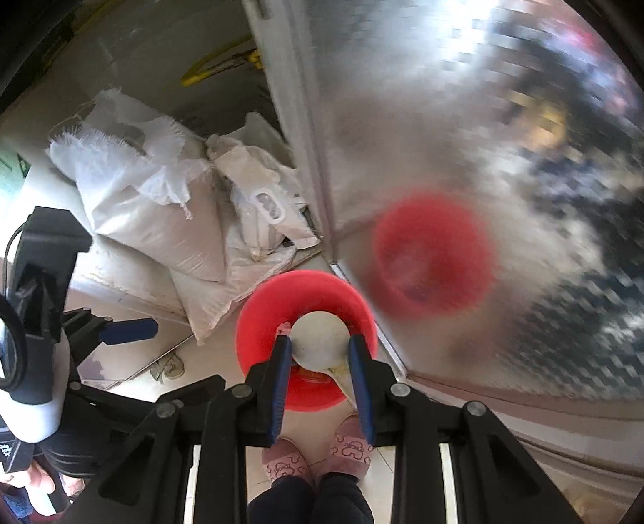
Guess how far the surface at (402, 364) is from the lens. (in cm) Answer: 47.5 cm
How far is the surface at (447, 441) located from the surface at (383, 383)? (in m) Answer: 0.032 m
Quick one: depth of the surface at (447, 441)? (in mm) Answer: 58 mm
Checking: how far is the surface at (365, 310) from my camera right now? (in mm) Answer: 368 mm
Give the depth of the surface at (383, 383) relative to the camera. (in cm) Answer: 8.1 cm
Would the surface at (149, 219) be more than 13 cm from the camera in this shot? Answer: Yep
